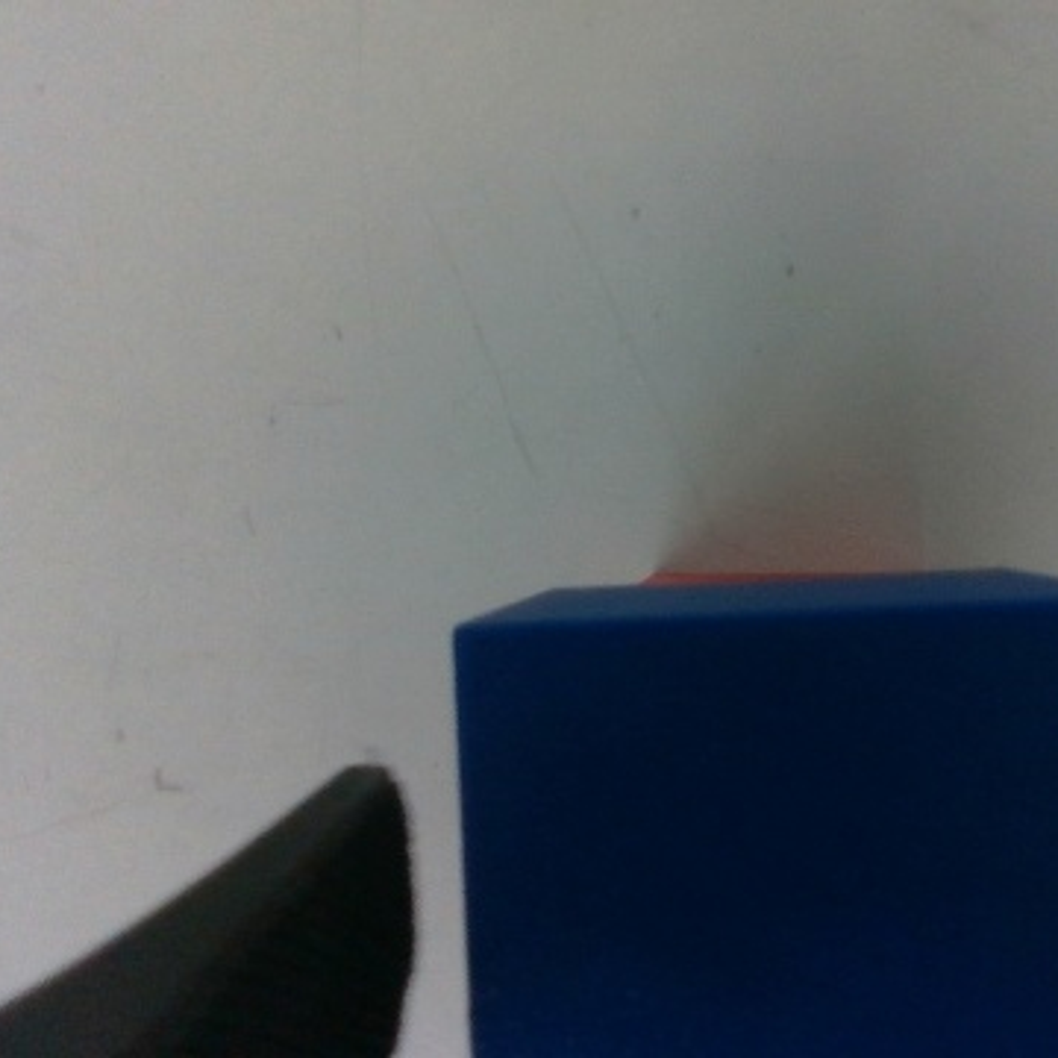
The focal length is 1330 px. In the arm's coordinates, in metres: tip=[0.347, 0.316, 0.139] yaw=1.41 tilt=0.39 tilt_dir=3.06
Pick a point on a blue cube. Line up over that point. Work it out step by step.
Blue cube: pixel (809, 809)
Spot straight below the gripper: (792, 861)
Gap right in the image ≈ 0.001 m
Gap up in the image ≈ 0.005 m
Image right, in the arm's axes = (cos(yaw), sin(yaw)) = (cos(1.41), sin(1.41)) = (0.160, 0.987)
Image up, in the arm's axes = (-sin(yaw), cos(yaw)) = (-0.987, 0.160)
Move = gap right × image right + gap up × image up = 0.001 × (0.160, 0.987) + 0.005 × (-0.987, 0.160) = (-0.005, 0.002) m
Goal = tip + move = (0.347, 0.316) + (-0.005, 0.002) = (0.342, 0.318) m
Distance to move = √((-0.005)² + 0.002²) = 0.005 m
Lined up before the move (within 0.02 m)? 0.005 < 0.02, so yes
